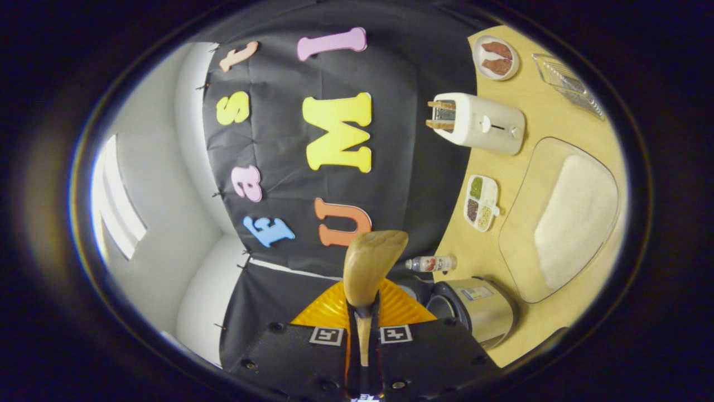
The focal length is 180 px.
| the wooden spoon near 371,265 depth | 9.4 cm. |
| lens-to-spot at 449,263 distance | 59.0 cm. |
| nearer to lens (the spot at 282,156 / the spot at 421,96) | The spot at 421,96. |
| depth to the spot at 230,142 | 75.6 cm. |
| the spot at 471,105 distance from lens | 25.0 cm. |
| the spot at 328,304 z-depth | 9.3 cm. |
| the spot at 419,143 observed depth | 59.7 cm. |
